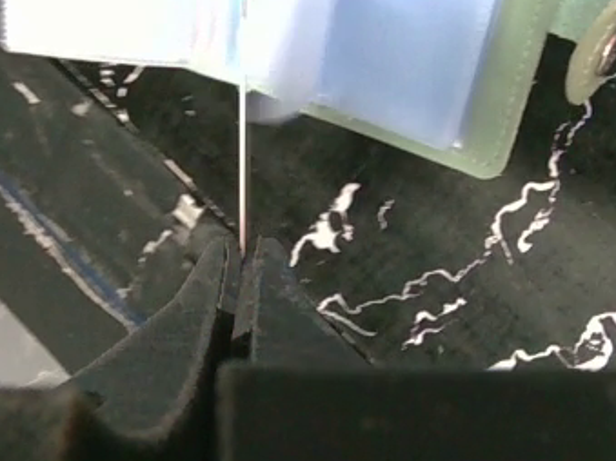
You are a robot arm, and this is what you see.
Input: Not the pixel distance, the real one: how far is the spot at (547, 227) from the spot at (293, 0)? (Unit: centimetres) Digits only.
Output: 8.7
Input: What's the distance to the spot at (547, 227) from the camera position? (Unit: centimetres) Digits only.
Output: 20.4
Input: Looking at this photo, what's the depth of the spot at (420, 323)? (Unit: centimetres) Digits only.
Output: 23.7
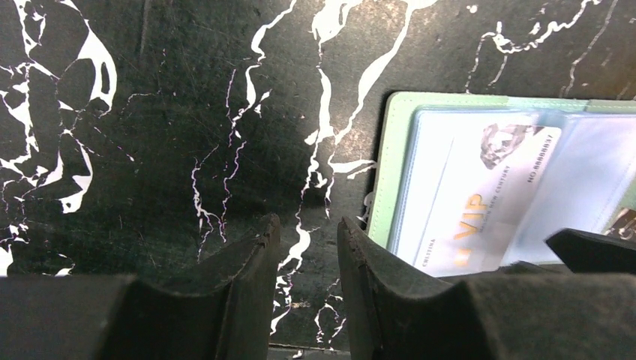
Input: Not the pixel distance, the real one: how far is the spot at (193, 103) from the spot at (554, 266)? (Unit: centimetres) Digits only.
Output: 23.4
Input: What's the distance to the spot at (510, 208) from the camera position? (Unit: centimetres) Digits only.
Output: 16.9
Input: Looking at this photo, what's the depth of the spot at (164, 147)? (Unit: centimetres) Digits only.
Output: 13.5
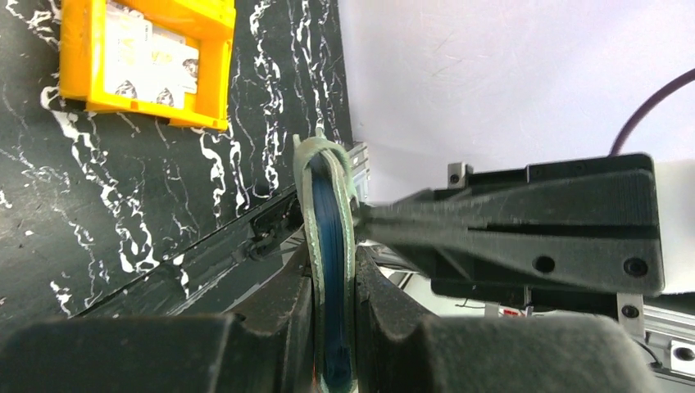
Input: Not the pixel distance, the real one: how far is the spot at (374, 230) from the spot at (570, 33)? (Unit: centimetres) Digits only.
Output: 60.5
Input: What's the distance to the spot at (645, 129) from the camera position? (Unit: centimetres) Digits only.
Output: 55.8
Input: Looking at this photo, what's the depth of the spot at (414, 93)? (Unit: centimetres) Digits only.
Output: 71.6
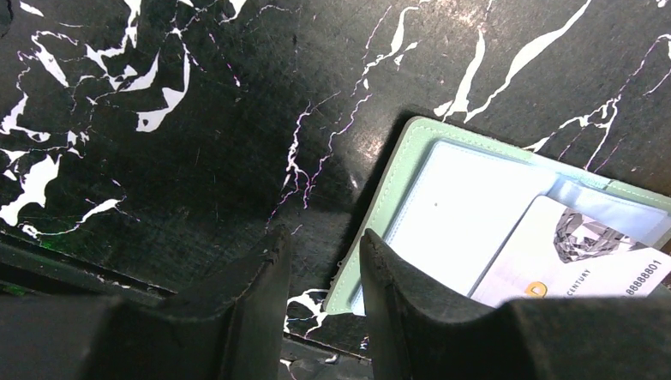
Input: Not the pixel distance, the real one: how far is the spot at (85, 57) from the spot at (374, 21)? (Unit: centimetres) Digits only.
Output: 9.6
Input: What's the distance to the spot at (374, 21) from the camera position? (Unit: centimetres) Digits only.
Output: 12.4
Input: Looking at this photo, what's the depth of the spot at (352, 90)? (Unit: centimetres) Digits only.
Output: 13.5
